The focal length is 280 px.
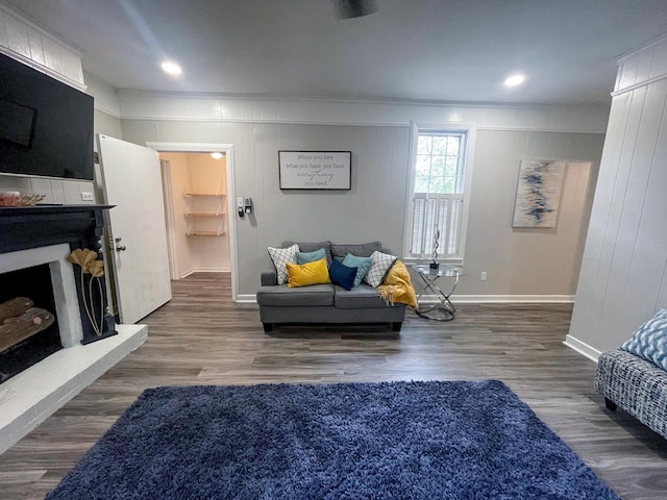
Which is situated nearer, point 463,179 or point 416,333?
point 416,333

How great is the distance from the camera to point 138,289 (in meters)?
3.19

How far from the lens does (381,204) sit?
12.2 ft

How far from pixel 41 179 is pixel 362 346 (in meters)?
3.04

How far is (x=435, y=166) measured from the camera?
12.3ft

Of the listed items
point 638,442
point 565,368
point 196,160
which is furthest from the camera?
point 196,160

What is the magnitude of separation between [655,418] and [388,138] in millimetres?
3274

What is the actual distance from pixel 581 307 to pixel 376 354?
6.67 ft

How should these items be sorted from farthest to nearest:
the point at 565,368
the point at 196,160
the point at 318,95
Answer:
the point at 196,160, the point at 318,95, the point at 565,368

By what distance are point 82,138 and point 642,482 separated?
167 inches

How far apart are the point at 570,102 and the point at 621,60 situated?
4.00 ft

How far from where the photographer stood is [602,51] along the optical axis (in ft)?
7.27

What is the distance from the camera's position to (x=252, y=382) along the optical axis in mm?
2164

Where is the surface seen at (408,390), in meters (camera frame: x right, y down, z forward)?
(0.55, 1.04, 2.08)

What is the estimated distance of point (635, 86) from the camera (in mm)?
2238

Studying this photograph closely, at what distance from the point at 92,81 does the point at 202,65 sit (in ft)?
4.24

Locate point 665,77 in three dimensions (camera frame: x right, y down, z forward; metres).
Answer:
(2.41, -1.25, 2.03)

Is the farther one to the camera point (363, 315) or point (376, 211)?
point (376, 211)

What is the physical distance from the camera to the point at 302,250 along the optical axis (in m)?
3.53

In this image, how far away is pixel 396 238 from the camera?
379cm

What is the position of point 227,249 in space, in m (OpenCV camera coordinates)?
(-2.09, -0.01, 5.53)

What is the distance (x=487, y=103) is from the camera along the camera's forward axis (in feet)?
11.5

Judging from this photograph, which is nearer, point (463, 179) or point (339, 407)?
point (339, 407)
